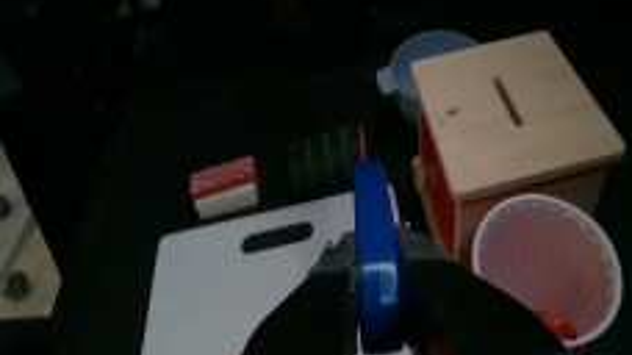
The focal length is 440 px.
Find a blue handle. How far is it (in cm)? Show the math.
Position in the image: (370, 264)
Opposite edges: (356, 257), (400, 255)
Size in the image = √((400 - 356)² + (257 - 255)²) = 44 px
Actual size ≈ 1.2 cm
Distance = focal length · actual size / size in the image = 440 · 1.2 / 44 = 12.0 cm
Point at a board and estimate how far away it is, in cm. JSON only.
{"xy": [200, 345], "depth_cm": 42.3}
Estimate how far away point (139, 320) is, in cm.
45.0
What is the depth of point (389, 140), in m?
0.557
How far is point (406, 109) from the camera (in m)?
0.531
